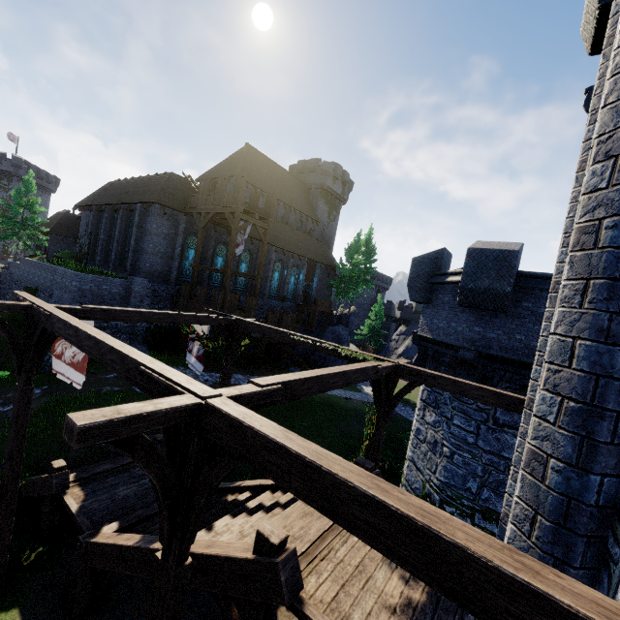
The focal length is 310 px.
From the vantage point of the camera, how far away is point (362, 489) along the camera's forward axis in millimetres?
2119

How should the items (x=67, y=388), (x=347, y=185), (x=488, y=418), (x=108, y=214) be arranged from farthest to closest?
(x=347, y=185)
(x=108, y=214)
(x=67, y=388)
(x=488, y=418)

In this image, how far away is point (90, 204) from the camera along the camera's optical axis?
29.4m

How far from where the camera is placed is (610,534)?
234 cm

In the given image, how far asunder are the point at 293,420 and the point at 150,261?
1602 cm

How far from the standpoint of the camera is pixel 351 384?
6.11m

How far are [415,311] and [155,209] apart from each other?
143 feet

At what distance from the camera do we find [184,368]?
1947cm

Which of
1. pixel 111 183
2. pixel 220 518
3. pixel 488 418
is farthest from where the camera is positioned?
pixel 111 183

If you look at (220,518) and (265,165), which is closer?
(220,518)

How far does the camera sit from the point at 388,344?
5456cm

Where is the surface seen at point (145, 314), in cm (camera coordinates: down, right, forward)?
(12, -461, 871)

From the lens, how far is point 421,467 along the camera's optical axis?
11789 mm

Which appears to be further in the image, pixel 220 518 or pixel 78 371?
pixel 78 371

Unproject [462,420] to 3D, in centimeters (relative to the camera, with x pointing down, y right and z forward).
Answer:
(367, 505, 1026)

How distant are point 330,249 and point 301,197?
31.4 ft

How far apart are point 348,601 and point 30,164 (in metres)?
78.4

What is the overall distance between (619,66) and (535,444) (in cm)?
321

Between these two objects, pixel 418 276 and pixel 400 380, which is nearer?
pixel 418 276

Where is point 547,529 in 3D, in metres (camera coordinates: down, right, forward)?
(1.73, 1.88, 2.45)

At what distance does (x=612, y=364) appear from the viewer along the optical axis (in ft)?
7.59

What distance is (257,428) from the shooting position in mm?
2723

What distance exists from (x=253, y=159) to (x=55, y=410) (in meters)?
31.6
